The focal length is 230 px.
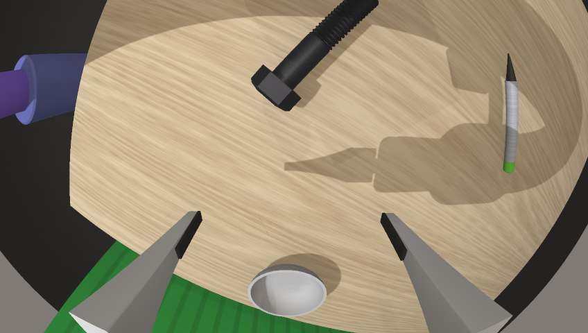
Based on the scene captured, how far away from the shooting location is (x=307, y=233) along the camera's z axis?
0.712 ft

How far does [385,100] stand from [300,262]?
0.578 feet

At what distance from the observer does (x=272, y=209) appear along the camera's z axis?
0.21 metres

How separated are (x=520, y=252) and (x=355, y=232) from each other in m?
0.34

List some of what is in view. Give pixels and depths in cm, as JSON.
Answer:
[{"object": "bowl", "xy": [287, 291], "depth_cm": 24.2}, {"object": "marker", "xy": [511, 118], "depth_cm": 16.4}, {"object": "bolt", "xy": [309, 53], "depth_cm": 13.9}]

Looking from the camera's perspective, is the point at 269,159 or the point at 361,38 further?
the point at 269,159

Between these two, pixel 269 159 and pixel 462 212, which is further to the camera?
pixel 462 212

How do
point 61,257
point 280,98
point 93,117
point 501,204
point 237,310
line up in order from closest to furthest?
point 280,98 → point 93,117 → point 501,204 → point 237,310 → point 61,257

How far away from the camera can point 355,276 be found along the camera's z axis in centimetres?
24.0

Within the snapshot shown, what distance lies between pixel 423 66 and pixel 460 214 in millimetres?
166

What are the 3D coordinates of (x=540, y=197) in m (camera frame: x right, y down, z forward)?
(0.375, 0.047, 0.213)

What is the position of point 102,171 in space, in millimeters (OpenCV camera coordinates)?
(-207, 5, 194)

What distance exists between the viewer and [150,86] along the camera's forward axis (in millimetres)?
167

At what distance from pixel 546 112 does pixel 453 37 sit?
18.8cm

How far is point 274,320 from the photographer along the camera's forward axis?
0.48 m

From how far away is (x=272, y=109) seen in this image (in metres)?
0.18

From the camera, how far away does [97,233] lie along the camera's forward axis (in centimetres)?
119.1

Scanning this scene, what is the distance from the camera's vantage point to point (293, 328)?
48.2cm
